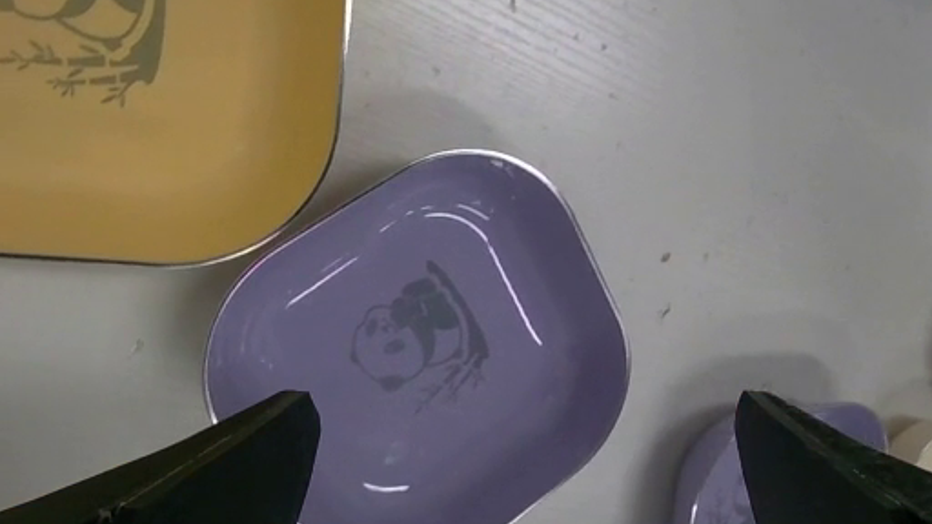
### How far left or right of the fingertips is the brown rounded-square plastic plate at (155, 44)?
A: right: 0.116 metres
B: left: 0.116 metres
B

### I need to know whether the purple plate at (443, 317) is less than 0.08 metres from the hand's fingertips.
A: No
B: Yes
A

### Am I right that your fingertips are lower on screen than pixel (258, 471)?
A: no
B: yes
A

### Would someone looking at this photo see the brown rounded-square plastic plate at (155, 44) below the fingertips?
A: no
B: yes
A

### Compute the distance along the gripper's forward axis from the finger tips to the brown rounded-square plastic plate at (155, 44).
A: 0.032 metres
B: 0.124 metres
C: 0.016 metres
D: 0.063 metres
B

